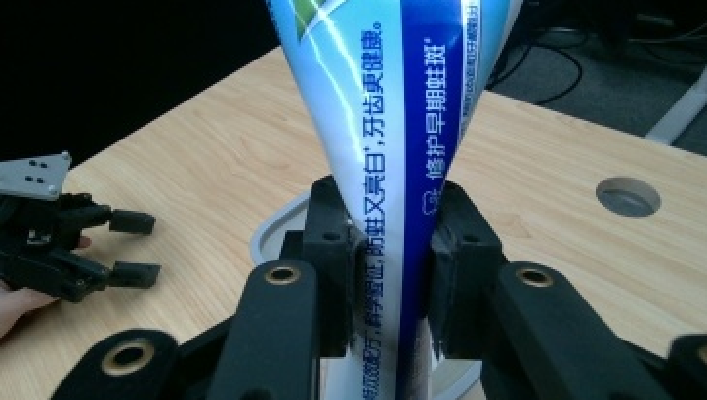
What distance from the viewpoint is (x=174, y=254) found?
0.412m

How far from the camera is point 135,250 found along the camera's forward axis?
42.5 cm

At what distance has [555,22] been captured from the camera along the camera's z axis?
1.799 metres

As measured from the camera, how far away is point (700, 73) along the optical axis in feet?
4.850

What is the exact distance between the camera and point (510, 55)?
1.729m

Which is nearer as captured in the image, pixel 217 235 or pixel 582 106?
pixel 217 235

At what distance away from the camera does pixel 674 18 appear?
1695mm

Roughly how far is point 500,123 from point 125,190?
1.434 feet

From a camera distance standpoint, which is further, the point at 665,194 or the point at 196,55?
the point at 196,55

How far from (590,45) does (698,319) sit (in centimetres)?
172.1

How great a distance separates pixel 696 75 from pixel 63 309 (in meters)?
1.900

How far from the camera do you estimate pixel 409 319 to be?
0.091 m

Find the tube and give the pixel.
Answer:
(395,127)

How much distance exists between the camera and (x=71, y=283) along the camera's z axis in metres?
0.325

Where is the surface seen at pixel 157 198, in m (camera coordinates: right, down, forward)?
(-0.221, -0.002, 0.474)

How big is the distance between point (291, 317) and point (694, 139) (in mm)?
1613

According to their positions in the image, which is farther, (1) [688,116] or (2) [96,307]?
(1) [688,116]

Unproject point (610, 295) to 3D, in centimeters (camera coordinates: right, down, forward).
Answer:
(19.0, 7.1, 31.5)
